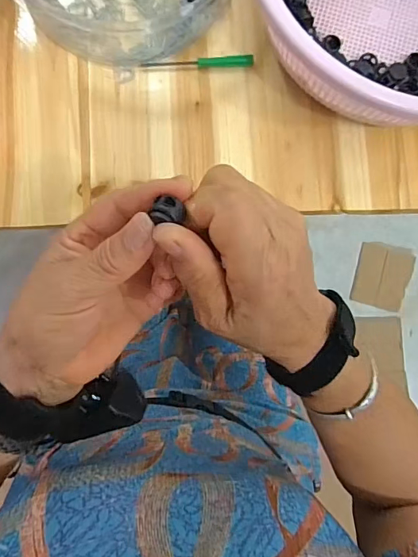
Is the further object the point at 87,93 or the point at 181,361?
the point at 181,361

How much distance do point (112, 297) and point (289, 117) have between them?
9.49 inches

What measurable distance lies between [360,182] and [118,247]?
26.5cm

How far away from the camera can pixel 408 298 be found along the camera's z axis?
1.219 m

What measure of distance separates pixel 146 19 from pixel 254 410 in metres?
0.425

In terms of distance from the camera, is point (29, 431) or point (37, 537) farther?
point (29, 431)

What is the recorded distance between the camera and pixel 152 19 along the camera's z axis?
39.5 cm

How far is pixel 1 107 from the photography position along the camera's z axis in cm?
38.6

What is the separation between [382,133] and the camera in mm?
402

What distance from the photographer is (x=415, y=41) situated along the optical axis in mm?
406

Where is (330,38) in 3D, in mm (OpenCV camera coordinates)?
(108, -212, 395)

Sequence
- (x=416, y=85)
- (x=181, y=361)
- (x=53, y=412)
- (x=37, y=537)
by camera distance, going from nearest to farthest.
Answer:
(x=37, y=537) → (x=53, y=412) → (x=416, y=85) → (x=181, y=361)

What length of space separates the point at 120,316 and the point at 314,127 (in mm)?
251

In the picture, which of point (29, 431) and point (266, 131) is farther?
point (266, 131)

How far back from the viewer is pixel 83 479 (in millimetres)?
267

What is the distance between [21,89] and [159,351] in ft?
1.189

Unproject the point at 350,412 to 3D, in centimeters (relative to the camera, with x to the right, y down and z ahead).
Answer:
(9.1, 8.7, 28.9)

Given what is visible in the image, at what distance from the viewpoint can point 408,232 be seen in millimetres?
1210

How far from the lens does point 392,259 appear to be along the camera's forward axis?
47.87 inches

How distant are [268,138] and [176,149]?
0.082m

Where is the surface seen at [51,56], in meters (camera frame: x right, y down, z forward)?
(-0.139, -0.195, 0.393)

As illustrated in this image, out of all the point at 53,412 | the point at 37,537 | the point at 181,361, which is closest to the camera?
the point at 37,537

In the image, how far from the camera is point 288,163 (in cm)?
39.5
